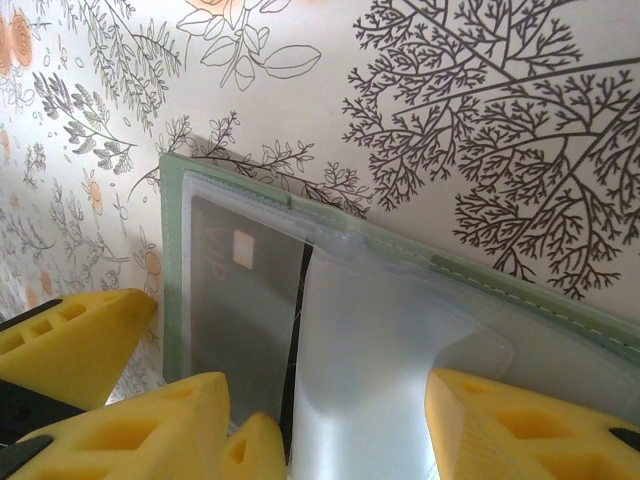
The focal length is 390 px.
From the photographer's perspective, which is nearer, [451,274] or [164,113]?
[451,274]

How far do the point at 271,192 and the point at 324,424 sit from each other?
0.070 metres

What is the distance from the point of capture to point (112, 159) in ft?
0.597

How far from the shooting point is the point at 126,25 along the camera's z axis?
15.2 cm

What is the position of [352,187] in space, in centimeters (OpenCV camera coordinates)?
(0.8, -1.4, 10.3)

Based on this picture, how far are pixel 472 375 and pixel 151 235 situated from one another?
0.477 feet

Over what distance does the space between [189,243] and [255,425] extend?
2.57 inches

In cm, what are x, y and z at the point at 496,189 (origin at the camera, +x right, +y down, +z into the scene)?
(3.6, -1.0, 8.1)

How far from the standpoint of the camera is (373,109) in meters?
0.094

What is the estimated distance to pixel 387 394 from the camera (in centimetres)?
10.2

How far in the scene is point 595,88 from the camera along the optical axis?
6.7 cm

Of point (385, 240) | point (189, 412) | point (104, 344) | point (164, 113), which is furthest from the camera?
point (104, 344)

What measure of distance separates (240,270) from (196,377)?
4.4 centimetres

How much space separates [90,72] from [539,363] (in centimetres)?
20.8

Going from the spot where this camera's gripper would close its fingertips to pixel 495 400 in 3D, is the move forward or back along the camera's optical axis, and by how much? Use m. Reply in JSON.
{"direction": "back", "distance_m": 0.020}

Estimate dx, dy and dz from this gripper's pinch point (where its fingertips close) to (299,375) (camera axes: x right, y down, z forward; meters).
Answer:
(-0.008, 0.005, 0.024)

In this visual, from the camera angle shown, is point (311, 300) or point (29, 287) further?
point (29, 287)

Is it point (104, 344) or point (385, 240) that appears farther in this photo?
point (104, 344)

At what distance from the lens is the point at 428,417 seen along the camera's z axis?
0.092 metres

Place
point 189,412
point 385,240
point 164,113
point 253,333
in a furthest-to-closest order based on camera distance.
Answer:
point 164,113, point 253,333, point 385,240, point 189,412

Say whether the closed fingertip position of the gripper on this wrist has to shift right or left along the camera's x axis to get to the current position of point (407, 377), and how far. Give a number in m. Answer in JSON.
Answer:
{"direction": "right", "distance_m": 0.020}

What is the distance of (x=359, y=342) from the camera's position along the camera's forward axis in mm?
101

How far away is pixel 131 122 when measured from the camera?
0.165m

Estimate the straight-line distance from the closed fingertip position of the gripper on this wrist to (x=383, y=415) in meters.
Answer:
0.022

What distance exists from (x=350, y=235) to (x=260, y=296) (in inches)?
1.58

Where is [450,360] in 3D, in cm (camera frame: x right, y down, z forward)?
(3.0, 2.8, 9.1)

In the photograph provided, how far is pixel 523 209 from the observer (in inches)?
3.09
